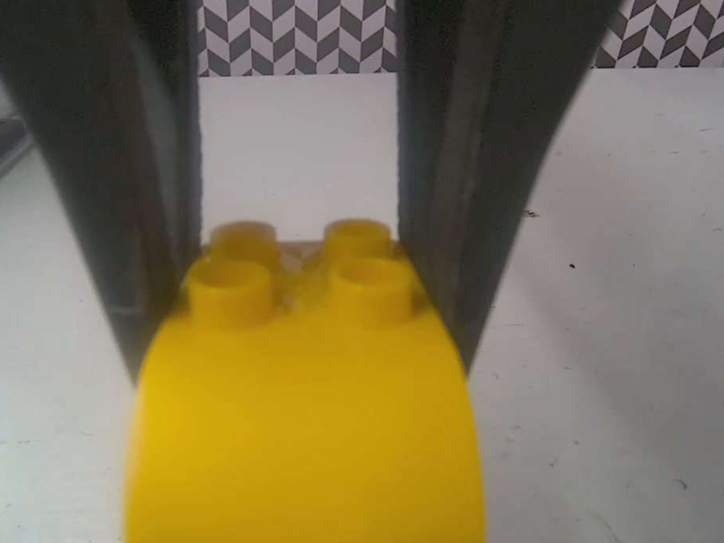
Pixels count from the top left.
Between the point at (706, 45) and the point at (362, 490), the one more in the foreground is the point at (362, 490).
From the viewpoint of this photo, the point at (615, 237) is 11.4 in away.
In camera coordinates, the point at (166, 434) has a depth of 2.1 in.
